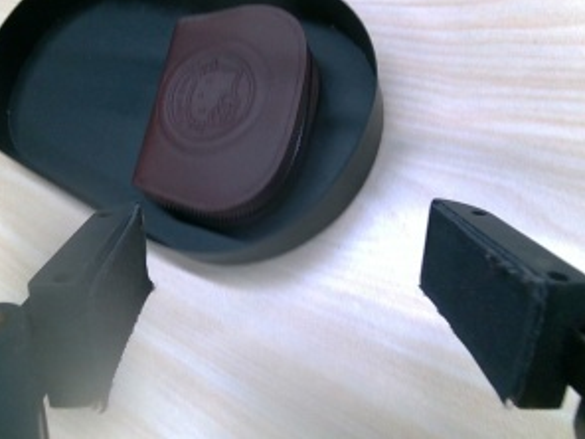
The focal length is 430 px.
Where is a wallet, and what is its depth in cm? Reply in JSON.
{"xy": [228, 113], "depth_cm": 20.8}
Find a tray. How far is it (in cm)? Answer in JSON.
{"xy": [6, 58], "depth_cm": 33.2}
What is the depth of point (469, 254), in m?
0.084
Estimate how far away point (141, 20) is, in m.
0.307
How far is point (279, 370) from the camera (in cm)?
18.9
